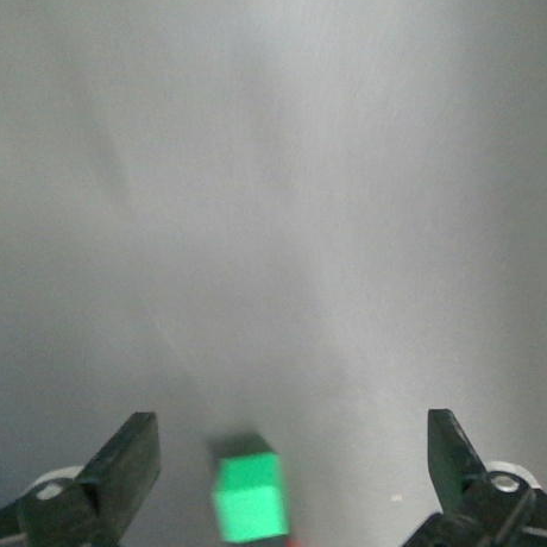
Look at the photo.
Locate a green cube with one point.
[251, 497]
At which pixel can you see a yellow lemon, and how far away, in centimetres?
I don't see the yellow lemon anywhere in the frame.
